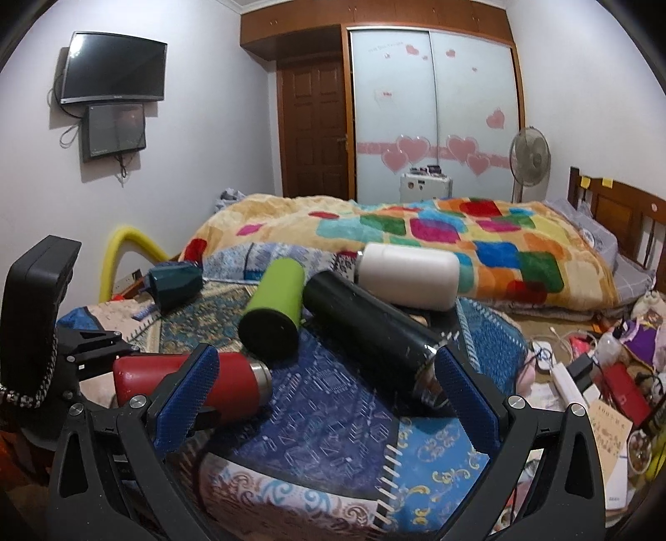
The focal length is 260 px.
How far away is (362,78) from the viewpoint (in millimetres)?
1666

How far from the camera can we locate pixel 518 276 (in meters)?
0.56

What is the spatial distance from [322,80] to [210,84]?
1292 mm

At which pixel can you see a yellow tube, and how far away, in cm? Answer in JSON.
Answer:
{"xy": [110, 252], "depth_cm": 97.9}

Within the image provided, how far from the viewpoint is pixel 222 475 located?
0.14m

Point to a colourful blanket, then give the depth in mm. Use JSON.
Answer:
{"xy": [437, 233], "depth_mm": 736}

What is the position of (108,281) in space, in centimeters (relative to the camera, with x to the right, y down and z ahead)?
(-112.3, 2.9, 97.8)

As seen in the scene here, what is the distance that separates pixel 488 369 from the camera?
303 millimetres

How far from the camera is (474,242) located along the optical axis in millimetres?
689

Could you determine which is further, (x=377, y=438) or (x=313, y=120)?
(x=313, y=120)

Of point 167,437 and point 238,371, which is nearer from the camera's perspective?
point 167,437

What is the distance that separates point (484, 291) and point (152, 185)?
5.570ft

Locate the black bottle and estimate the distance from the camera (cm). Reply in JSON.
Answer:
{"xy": [371, 329], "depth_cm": 22.9}

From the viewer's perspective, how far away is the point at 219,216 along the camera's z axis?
87.7cm

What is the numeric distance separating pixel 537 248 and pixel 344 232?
2.065 feet

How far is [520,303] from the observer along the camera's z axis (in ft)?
1.84

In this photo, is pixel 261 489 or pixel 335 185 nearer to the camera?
pixel 261 489

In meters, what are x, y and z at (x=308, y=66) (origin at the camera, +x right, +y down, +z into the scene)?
(-0.193, -2.327, 2.152)

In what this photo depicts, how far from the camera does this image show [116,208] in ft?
3.30

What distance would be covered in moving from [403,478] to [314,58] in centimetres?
321.8
